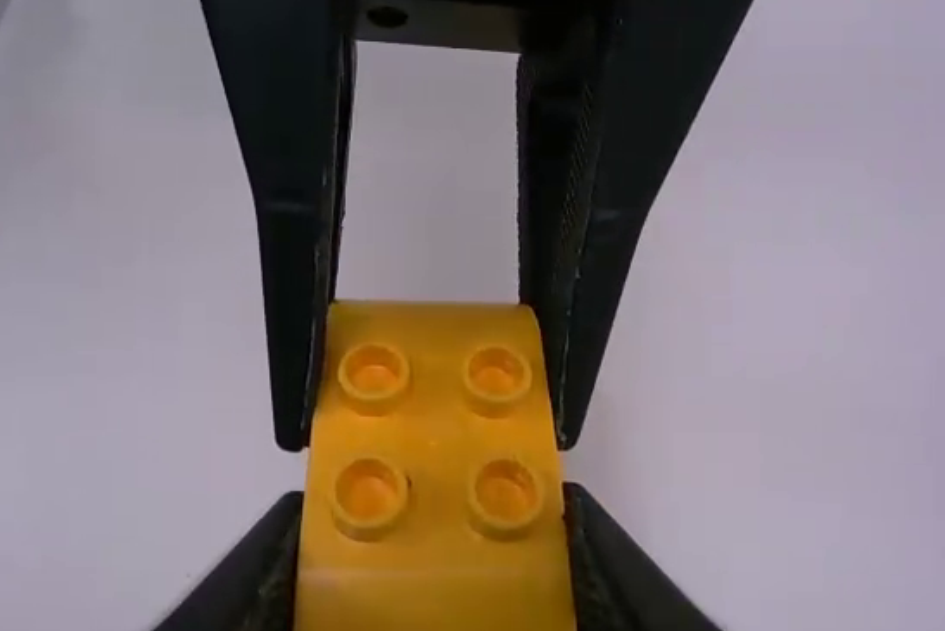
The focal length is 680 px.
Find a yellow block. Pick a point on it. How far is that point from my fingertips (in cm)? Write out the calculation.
Where the fingertips would meet: at (435, 526), depth ≈ 9.5 cm
Yellow block: at (434, 571), depth ≈ 7.7 cm
Forward = object depth − fingertip depth = 7.7 − 9.5 = -1.8 cm
Right of the fingertips ≈ 0.0 cm
Down from the fingertips ≈ -0.1 cm
Total distance = √(forward² + right² + down²) = √((-1.8)² + 0.0² + (-0.1)²) = 1.8 cm
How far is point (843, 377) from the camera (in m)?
0.301
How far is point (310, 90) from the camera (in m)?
0.077
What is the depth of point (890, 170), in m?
0.359
